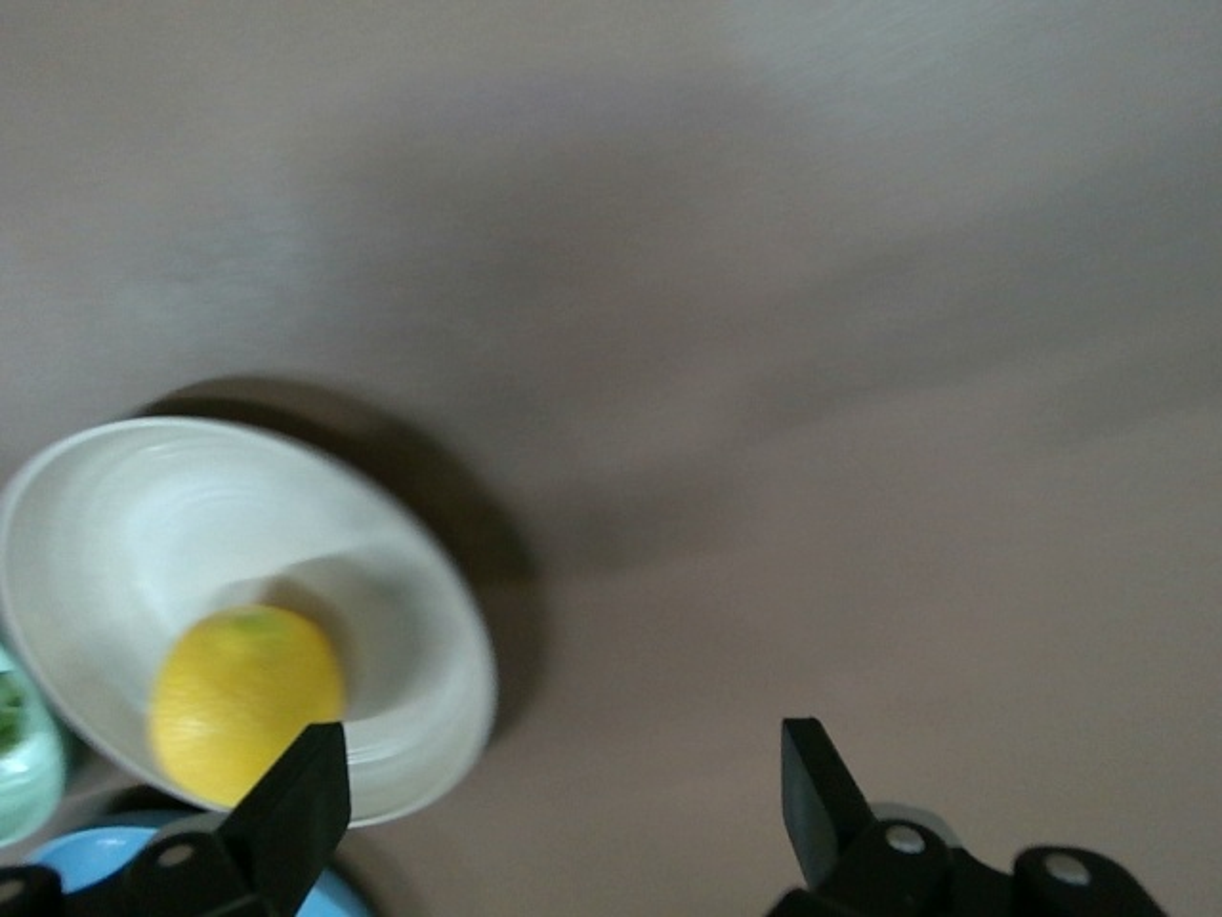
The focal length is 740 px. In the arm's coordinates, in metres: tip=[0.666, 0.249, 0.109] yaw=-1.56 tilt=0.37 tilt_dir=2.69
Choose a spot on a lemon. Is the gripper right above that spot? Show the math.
Lemon: at (243, 700)
Where the gripper would land: (633, 499)
Error right in the image ~ -0.125 m
Error up in the image ~ -0.055 m
Image right, in the arm's axes = (cos(yaw), sin(yaw)) = (cos(-1.56), sin(-1.56)) = (0.011, -1.000)
Image up, in the arm's axes = (-sin(yaw), cos(yaw)) = (1.000, 0.011)
Move = error right * image right + error up * image up = -0.125 * (0.011, -1.000) + (-0.055) * (1.000, 0.011) = (-0.056, 0.124) m
Goal = tip + move = (0.666, 0.249) + (-0.056, 0.124) = (0.610, 0.373) m
Length of the move = sqrt((-0.056)**2 + 0.124**2) = 0.136 m
Lined up (within 0.02 m)? 0.136 >= 0.02, so no
